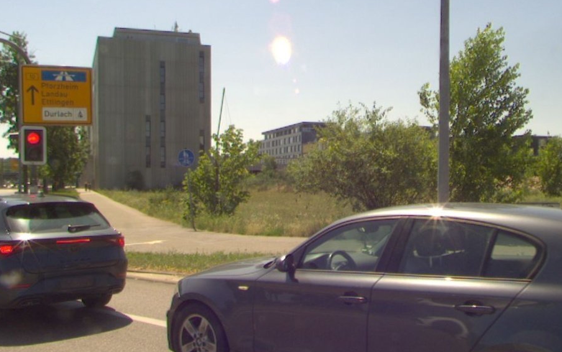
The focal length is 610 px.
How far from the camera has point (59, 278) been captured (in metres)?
6.82

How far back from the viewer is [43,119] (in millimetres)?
16402

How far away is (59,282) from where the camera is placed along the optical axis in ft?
22.3

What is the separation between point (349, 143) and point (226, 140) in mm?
5925

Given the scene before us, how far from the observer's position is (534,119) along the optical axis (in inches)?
688

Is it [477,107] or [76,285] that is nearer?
[76,285]

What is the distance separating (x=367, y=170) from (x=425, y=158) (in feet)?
5.83

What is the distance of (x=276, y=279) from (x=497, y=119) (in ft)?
48.4

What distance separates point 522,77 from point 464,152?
283cm

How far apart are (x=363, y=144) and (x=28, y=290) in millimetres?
12614

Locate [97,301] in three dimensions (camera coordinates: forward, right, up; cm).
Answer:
(790, -232, -154)

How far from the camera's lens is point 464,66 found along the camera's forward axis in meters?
18.3

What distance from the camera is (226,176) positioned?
77.8 ft

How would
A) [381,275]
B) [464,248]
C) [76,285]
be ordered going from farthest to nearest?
[76,285]
[464,248]
[381,275]

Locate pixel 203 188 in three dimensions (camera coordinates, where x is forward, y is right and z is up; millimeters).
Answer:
(24048, -2991, -453)

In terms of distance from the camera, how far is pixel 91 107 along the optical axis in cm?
1670

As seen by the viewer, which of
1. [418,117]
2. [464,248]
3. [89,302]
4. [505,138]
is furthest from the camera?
[418,117]

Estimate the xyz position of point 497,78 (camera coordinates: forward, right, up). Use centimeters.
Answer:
(1793, 648, 280)

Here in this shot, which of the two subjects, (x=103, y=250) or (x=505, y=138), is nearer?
(x=103, y=250)

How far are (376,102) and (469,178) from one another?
146 inches

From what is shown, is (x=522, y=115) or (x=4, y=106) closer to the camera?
(x=522, y=115)

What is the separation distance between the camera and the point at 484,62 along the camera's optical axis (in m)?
18.0

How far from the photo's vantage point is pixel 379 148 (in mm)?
18557
